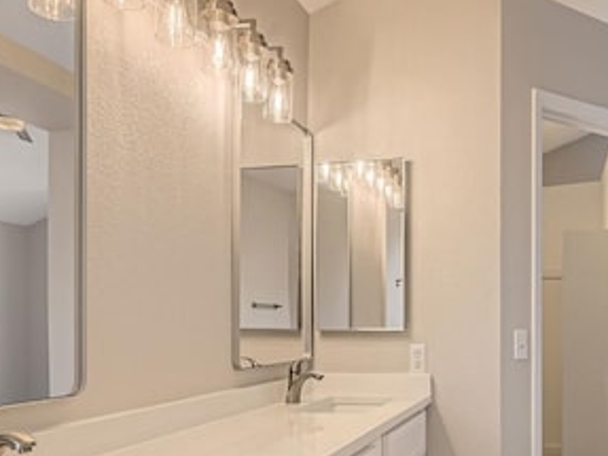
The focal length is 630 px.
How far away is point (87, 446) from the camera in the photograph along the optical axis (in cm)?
136

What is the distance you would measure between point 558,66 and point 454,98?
1.59ft

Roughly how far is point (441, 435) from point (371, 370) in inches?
14.9

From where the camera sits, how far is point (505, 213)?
234 centimetres

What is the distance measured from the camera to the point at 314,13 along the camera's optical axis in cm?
279

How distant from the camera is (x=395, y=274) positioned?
2465mm

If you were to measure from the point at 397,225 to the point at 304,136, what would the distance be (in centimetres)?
52

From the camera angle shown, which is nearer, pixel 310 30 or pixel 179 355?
pixel 179 355

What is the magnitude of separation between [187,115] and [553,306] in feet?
15.1

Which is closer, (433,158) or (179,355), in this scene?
(179,355)

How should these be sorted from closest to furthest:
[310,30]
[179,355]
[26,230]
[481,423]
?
[26,230] → [179,355] → [481,423] → [310,30]

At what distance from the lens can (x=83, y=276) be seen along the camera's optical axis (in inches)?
56.4

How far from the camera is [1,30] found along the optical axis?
1.34m

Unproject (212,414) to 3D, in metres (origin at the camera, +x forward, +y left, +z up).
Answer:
(1.81, 0.25, -0.54)

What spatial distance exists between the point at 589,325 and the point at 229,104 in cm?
224

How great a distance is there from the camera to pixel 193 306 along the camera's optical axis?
1826mm

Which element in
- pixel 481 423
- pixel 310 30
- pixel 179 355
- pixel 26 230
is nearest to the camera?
pixel 26 230

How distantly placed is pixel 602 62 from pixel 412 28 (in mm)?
848

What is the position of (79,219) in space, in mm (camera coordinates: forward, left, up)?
(1441, 456, 5)

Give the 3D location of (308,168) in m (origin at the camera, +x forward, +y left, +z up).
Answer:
(2.64, -0.04, 0.22)

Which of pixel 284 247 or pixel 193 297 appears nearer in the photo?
pixel 193 297

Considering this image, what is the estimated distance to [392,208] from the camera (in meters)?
2.51

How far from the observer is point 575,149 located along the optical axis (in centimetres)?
541
